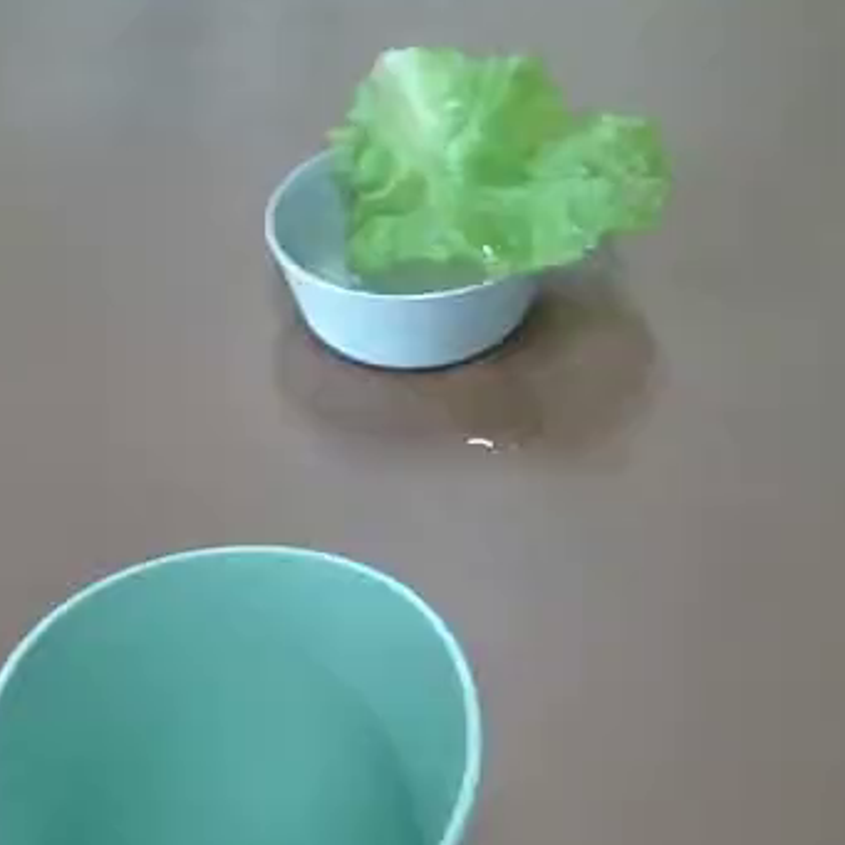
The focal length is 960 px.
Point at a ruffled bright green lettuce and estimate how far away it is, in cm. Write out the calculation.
Pixel: (467, 167)
Edges: (335, 163), (665, 163)
Size in pixels = 665 - 335 = 330 px
Actual size ~ 13.5 cm
Distance = focal length * actual size / size in pixels = 960 * 13.5 / 330 = 39.3 cm
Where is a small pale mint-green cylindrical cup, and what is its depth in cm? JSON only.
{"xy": [224, 766], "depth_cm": 16.6}
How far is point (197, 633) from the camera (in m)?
0.151
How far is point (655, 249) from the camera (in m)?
0.429
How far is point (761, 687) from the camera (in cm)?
29.1
